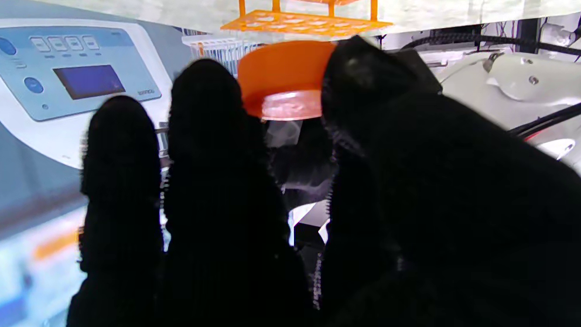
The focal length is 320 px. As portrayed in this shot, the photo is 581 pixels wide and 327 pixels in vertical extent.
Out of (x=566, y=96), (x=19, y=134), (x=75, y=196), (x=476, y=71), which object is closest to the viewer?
(x=566, y=96)

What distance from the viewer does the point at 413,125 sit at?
65mm

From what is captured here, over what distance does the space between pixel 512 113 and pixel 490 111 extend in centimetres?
1.4

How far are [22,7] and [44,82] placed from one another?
0.13 m

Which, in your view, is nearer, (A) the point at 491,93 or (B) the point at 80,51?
(A) the point at 491,93

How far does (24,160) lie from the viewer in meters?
0.50

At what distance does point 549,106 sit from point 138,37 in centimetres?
79.3

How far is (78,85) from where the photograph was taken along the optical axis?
1.931 feet

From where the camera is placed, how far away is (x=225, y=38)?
3.414ft

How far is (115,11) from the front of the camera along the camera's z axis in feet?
1.57

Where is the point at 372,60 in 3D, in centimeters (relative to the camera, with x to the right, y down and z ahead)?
(2.0, -2.5, 7.9)

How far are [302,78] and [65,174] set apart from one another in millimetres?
638

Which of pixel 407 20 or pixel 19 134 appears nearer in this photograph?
pixel 19 134

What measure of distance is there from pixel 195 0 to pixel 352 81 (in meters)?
0.46

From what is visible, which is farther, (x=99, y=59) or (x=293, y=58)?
(x=99, y=59)

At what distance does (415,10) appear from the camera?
59.3cm

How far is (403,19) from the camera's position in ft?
2.21

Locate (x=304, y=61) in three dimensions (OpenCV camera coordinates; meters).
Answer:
(0.004, -0.029, 0.091)

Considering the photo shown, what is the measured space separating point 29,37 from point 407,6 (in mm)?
659

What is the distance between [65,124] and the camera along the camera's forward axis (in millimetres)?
565

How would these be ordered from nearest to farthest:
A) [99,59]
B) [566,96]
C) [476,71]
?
[566,96], [476,71], [99,59]

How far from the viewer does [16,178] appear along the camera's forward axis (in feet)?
1.62

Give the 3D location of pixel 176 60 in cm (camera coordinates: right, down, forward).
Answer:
(-32.2, -29.0, 87.0)
